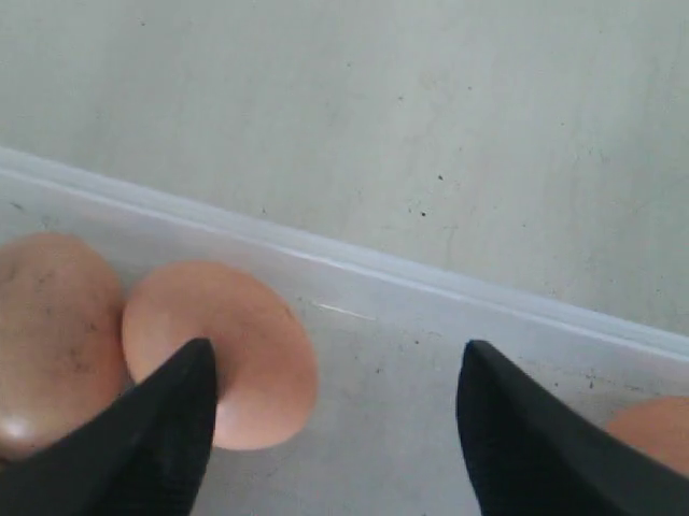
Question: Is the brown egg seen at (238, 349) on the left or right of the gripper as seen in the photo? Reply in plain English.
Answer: In the photo, the brown egg seen at (238, 349) is found to the left of the gripper.

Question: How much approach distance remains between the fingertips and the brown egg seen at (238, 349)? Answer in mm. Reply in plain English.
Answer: Counting only the direction the gripper points, the brown egg seen at (238, 349) is ahead of the jaw tips by 14 mm.

